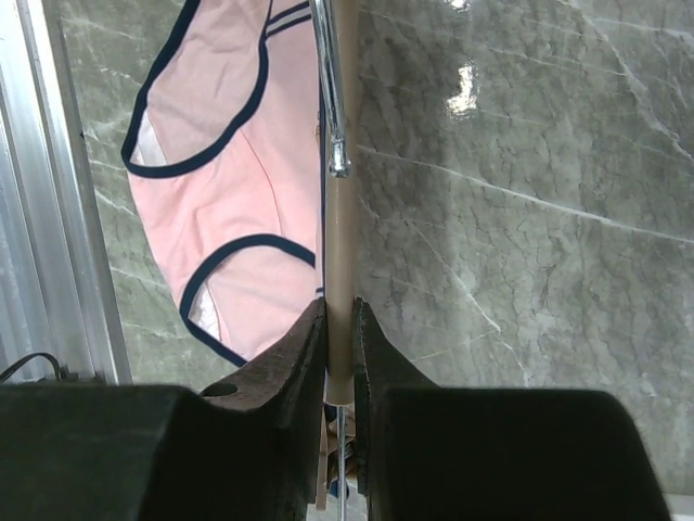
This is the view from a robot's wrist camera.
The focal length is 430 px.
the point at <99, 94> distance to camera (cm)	28
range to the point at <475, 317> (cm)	27
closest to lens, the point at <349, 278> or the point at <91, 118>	point at <349, 278>
